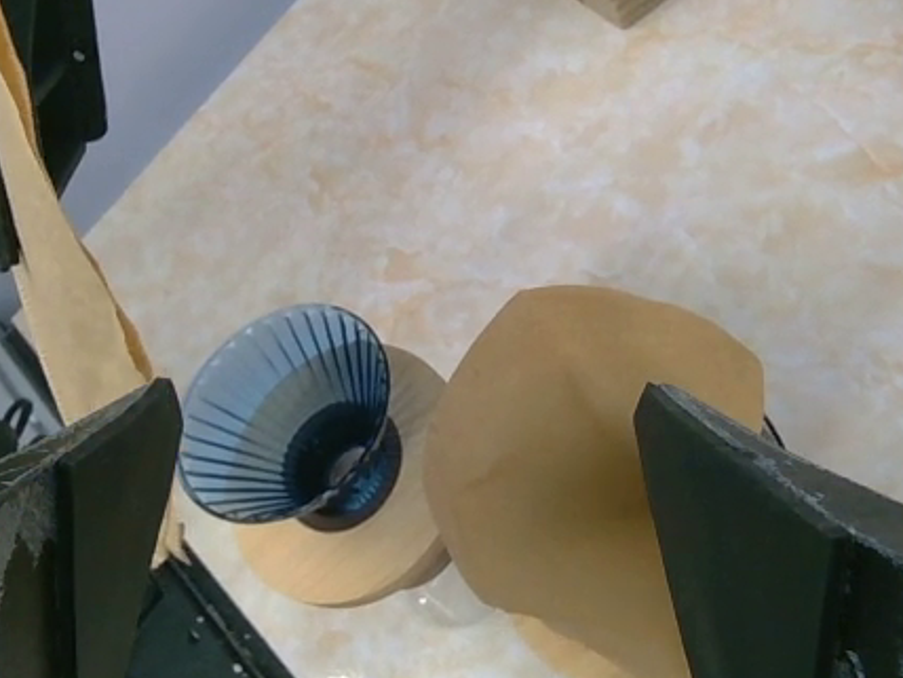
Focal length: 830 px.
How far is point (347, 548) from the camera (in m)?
0.349
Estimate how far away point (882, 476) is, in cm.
41.0
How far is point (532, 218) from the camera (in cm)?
57.7
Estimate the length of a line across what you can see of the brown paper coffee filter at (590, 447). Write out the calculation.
True span ≈ 9.5 cm
Edge pixels: (543, 621), (631, 297)
Span in pixels = sqrt((631 - 543)^2 + (621 - 297)^2) = 336 px
